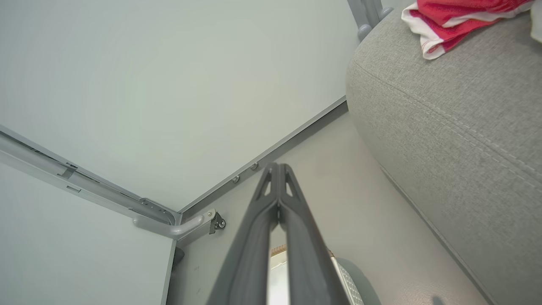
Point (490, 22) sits 173 mm from the camera.
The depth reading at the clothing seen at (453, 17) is 190 mm.
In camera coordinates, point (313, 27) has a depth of 533 mm.
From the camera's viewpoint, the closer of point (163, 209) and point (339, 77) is point (339, 77).
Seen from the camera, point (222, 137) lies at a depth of 697 mm.
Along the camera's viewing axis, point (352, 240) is 479 mm out.
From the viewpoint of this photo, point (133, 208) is 757 mm away.
